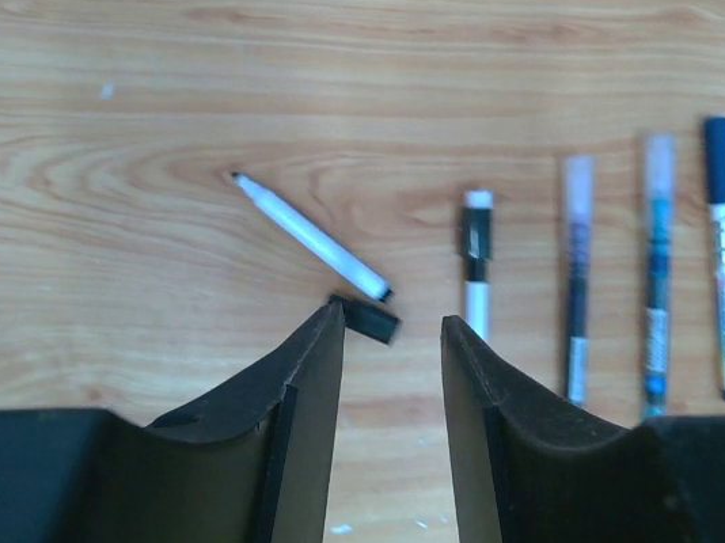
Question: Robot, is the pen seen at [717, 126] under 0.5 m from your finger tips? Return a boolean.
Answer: true

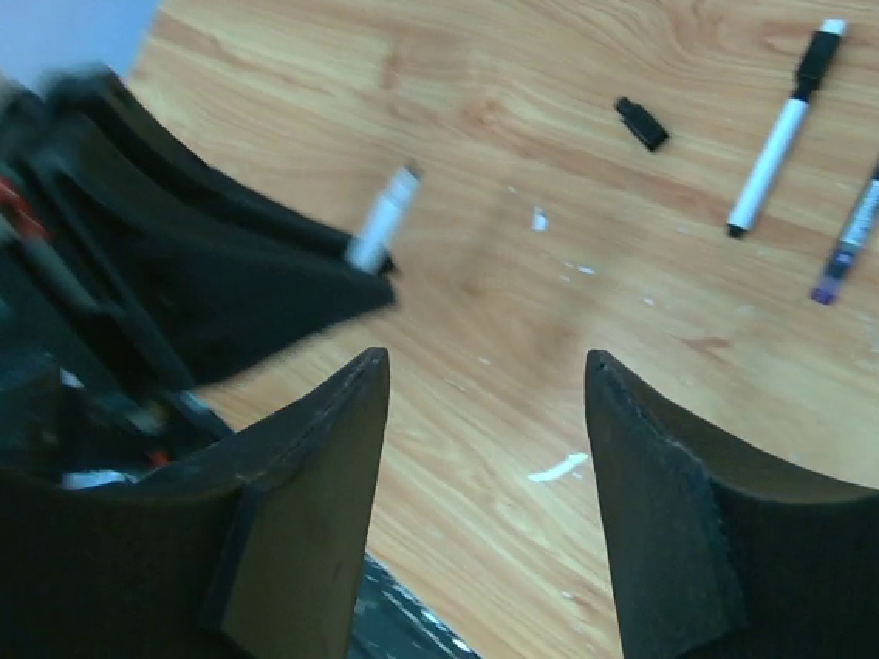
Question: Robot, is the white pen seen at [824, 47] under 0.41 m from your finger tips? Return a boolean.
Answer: true

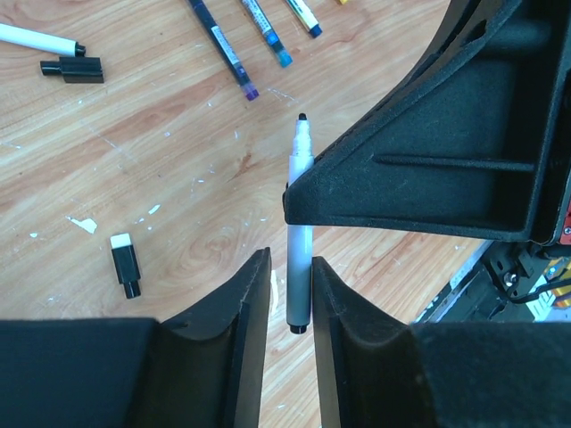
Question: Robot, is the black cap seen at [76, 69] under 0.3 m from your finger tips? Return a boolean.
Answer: true

